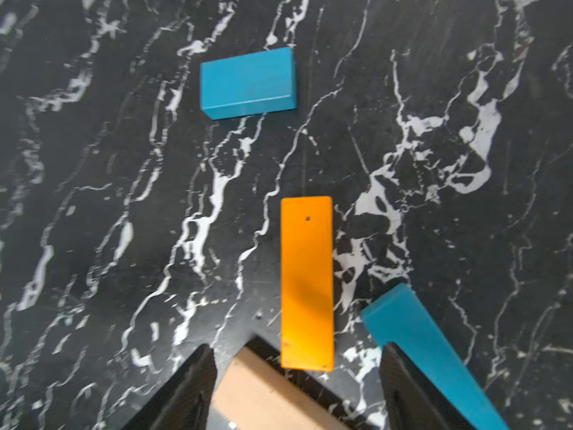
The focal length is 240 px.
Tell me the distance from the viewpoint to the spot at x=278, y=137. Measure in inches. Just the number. 6
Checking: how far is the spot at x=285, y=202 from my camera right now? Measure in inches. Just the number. 5
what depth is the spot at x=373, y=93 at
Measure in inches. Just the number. 6
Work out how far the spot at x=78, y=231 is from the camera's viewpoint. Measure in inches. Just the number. 7
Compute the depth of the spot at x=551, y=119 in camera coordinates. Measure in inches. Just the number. 5
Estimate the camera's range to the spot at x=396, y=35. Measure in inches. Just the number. 6
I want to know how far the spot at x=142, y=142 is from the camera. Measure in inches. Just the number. 7
